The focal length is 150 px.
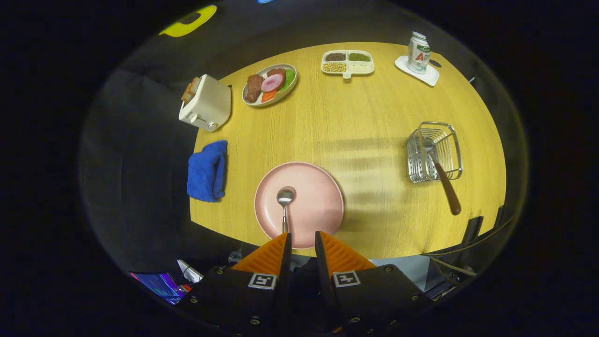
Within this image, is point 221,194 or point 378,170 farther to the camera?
point 221,194

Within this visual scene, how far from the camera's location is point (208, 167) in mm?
360

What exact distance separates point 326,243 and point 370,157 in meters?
0.234

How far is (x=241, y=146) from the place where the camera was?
407 mm

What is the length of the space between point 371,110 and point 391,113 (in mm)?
48

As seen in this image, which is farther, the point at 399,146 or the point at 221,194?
the point at 221,194

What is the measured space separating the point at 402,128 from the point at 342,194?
8.50 inches

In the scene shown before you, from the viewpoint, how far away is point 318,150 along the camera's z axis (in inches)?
12.93

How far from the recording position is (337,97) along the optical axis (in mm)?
334

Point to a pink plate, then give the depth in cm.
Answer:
[318, 196], 30.7 cm

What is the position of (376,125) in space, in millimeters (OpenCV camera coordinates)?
(161, -124, 293)

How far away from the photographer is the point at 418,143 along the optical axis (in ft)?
0.682

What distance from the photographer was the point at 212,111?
37.0 centimetres

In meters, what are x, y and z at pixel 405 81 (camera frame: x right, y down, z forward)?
(0.286, -0.298, 0.275)

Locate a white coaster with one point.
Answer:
(427,76)

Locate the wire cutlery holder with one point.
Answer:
(432, 152)

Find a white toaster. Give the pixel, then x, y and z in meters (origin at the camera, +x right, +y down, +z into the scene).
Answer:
(206, 104), at (-0.286, -0.238, 0.338)

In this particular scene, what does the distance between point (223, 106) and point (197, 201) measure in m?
0.394

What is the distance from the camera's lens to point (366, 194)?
0.282 metres

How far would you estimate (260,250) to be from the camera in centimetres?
10.3

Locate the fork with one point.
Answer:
(446,187)

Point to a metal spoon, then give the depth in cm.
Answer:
(284,199), 31.5 cm
